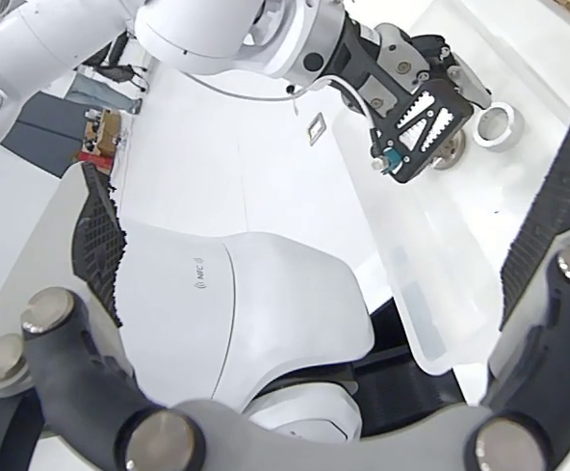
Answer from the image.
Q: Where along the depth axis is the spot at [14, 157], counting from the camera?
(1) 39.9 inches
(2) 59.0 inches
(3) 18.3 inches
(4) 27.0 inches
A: (3)
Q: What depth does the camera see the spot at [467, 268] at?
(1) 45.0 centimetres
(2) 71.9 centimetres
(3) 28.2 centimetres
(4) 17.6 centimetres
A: (1)
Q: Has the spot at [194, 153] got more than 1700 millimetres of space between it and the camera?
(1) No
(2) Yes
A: (2)
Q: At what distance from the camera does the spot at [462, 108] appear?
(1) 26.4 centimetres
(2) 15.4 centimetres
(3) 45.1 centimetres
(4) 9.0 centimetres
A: (1)
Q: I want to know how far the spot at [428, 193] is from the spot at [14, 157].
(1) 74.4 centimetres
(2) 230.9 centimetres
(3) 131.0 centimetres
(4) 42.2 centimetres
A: (4)
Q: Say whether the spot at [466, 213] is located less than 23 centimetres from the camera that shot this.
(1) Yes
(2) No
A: (2)
